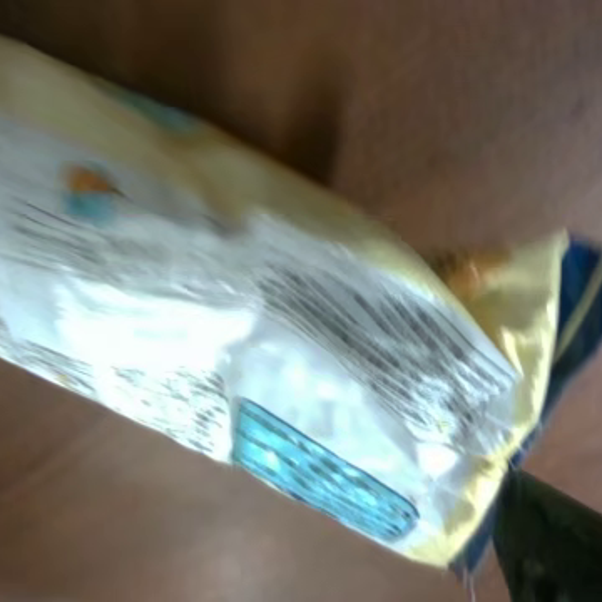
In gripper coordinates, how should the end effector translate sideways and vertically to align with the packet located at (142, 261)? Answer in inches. Move the gripper 0.9 in left and 0.9 in up.
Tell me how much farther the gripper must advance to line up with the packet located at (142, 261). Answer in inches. Around 2.2 in to go.
